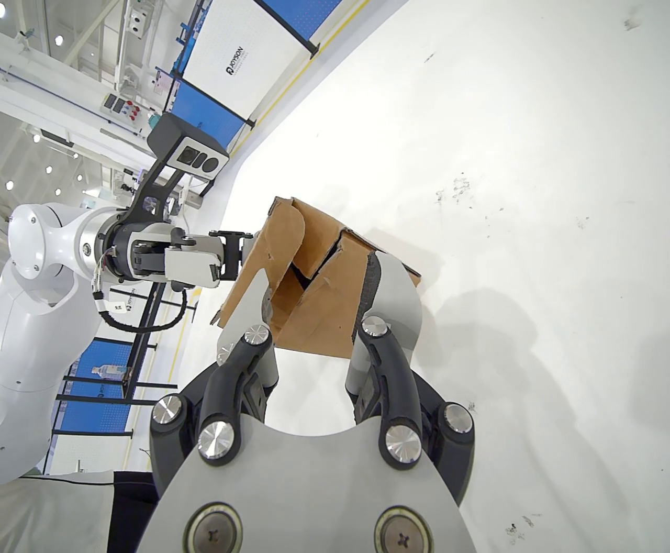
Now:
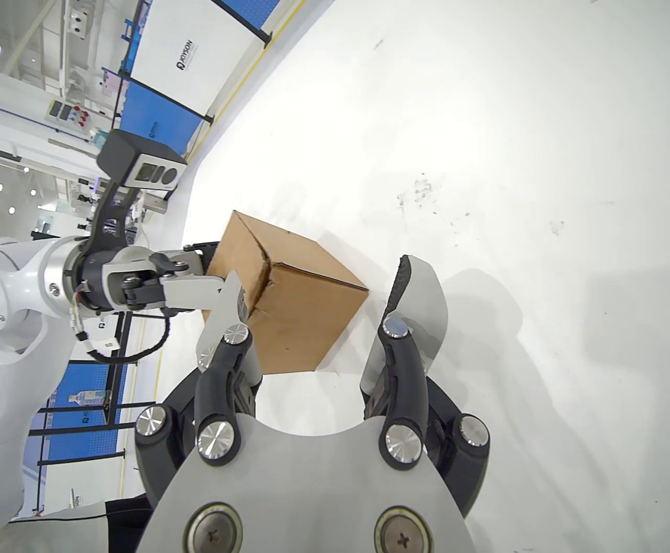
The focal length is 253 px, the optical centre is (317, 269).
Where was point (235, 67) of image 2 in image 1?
[280, 75]
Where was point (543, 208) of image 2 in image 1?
[571, 206]
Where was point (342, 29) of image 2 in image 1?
[394, 43]
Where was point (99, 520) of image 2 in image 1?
[106, 487]
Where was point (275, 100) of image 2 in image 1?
[323, 105]
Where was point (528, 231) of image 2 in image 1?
[557, 225]
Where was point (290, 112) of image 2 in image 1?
[337, 116]
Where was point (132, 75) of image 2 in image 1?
[183, 76]
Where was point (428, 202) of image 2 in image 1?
[465, 198]
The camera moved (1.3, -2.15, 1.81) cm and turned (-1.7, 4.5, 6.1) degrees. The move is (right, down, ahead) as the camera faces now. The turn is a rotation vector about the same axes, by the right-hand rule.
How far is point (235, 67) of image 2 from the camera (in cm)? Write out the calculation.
Match in image 1: (280, 75)
Lens distortion: too large to triangulate
Depth ≈ 244.1 cm
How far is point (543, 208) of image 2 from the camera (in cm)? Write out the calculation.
Match in image 1: (571, 206)
Lens distortion: too large to triangulate
Depth ≈ 10.6 cm
